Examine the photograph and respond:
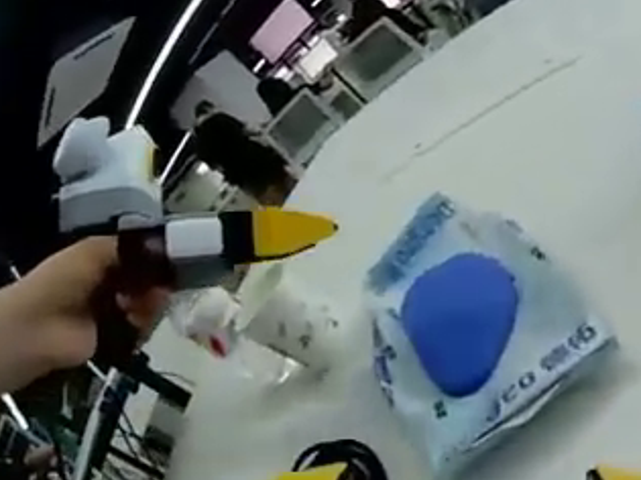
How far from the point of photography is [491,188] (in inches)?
12.92

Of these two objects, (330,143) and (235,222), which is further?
(330,143)

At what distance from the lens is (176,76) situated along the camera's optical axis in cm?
555.7

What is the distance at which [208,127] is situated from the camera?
11.966 feet

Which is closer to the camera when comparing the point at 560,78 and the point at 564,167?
the point at 564,167

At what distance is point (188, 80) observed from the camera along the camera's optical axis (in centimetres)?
562.8

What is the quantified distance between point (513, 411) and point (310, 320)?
209mm

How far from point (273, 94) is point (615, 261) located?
3.119m

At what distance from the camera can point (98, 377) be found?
0.612 m

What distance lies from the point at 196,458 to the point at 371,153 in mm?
544

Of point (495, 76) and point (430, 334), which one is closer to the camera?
point (430, 334)

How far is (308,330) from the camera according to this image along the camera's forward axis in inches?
13.49

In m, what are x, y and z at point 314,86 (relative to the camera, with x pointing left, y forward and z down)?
(0.098, 3.012, -1.103)

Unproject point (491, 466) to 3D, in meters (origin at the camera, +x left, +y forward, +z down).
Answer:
(-0.072, 0.165, 0.104)

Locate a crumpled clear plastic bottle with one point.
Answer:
[259, 334]

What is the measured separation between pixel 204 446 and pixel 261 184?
3.456 meters

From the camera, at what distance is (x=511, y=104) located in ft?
1.349

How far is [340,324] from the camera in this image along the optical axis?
392 millimetres
